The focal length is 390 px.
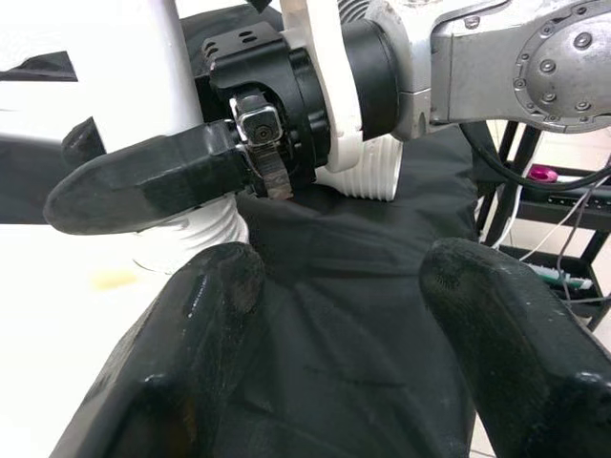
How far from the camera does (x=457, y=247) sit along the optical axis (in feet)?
0.288

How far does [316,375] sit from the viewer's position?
146 millimetres

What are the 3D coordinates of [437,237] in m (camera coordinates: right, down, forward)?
(0.073, 0.005, 0.222)

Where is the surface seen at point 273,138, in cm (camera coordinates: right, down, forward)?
(-1.2, -2.9, 12.7)

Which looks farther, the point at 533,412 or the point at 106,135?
the point at 106,135

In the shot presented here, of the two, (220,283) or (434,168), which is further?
(434,168)

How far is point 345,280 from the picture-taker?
0.620 ft

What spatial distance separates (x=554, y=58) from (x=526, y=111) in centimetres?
2.0

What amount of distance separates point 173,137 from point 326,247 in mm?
110

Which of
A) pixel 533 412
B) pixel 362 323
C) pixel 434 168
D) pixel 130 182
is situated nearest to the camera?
pixel 533 412

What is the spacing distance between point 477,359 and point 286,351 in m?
0.093

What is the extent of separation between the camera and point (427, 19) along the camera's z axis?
138 millimetres

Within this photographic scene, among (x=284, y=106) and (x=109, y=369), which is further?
(x=284, y=106)

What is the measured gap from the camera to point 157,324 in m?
0.062

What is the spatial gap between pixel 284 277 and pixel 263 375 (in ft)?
0.180

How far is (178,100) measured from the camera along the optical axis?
0.127m

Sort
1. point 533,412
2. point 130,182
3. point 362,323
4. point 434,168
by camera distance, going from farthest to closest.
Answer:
point 434,168 > point 362,323 > point 130,182 > point 533,412

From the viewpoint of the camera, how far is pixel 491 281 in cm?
7.1

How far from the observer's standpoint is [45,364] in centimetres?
14.5

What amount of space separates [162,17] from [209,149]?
0.043 meters

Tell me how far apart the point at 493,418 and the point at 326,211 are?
181 millimetres

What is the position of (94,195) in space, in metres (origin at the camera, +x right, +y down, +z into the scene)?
(-0.066, -0.010, 0.118)

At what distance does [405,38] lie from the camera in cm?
13.8
